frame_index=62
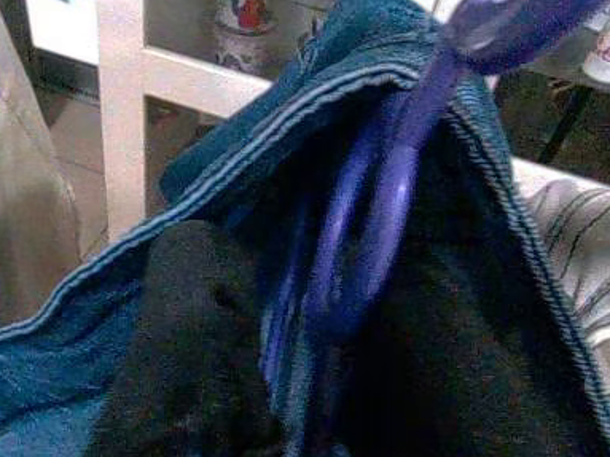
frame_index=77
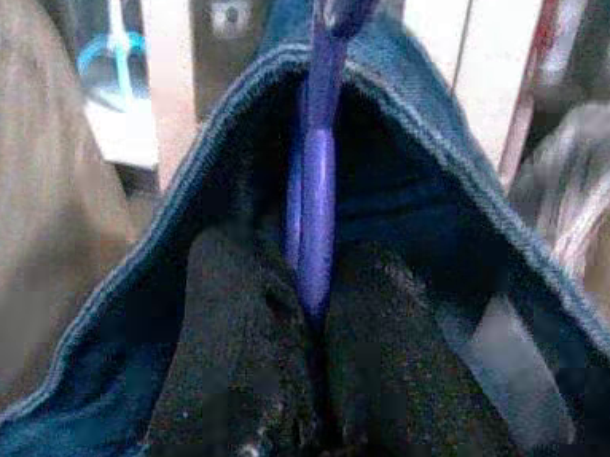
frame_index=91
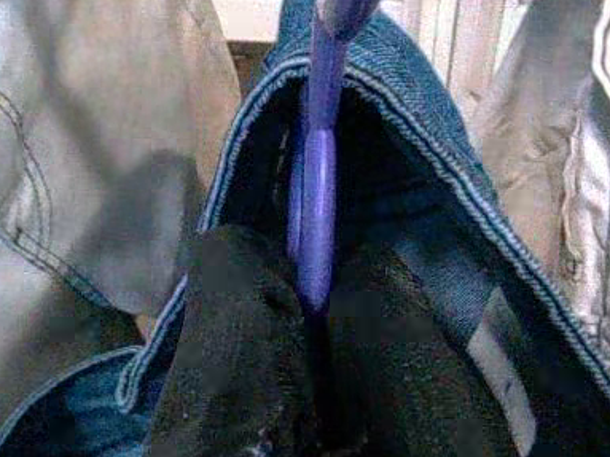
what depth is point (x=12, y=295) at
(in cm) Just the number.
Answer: 25
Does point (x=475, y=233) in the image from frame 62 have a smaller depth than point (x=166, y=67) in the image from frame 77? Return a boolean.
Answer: True
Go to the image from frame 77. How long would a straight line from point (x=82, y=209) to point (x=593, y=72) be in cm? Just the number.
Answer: 58
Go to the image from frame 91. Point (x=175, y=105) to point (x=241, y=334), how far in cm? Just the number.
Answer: 34
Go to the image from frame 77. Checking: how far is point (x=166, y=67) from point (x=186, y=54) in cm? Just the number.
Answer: 4
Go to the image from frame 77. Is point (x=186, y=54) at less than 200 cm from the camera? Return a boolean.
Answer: True
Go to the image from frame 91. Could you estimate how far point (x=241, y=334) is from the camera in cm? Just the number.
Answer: 7
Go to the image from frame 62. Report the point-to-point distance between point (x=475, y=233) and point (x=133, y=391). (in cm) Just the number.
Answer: 5
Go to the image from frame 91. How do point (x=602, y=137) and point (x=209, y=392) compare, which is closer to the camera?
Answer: point (x=209, y=392)
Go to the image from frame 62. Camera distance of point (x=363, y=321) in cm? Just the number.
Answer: 8
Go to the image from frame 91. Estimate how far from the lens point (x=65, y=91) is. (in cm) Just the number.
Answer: 29
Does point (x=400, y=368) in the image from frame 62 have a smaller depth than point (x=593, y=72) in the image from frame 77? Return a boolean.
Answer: True
